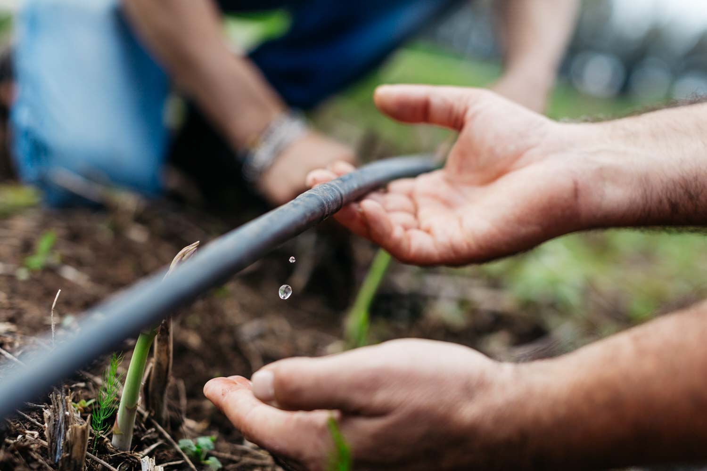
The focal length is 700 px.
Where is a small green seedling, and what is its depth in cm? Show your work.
Pixel: (365, 301)
Edges: (349, 347), (383, 250)
Span in the image = √((383 − 349)² + (347 − 250)²) = 103 px
Real span ≈ 7.7 cm
Depth = focal length × real span ÷ span in the image = 700 × 7.7 ÷ 103 = 52.3 cm
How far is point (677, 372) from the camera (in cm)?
28.6
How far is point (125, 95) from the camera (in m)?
0.75
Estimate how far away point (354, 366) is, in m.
0.28
